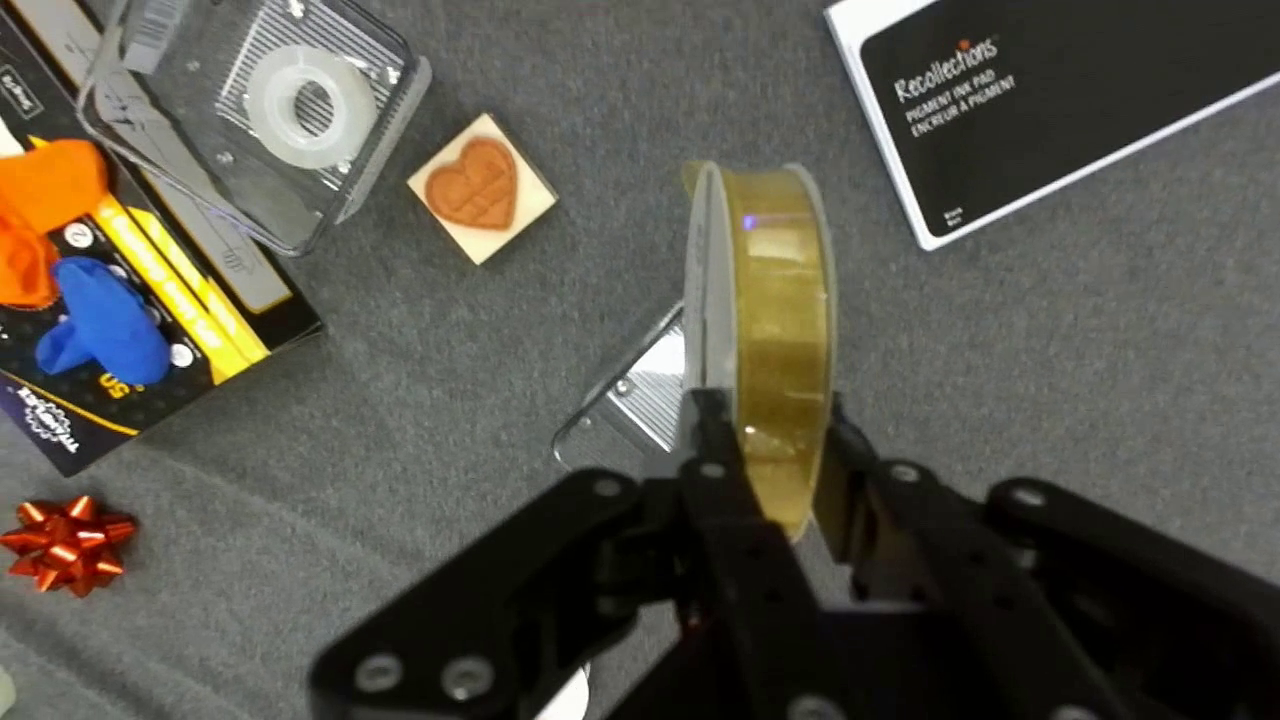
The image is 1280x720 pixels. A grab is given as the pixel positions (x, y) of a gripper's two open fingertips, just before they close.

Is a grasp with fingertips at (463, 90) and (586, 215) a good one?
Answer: Yes

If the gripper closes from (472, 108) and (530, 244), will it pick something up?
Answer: Yes

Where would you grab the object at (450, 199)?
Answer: [[434, 233], [545, 139]]

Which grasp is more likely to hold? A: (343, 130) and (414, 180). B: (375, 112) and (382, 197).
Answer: A

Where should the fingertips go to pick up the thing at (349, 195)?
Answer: [[349, 139], [404, 175]]

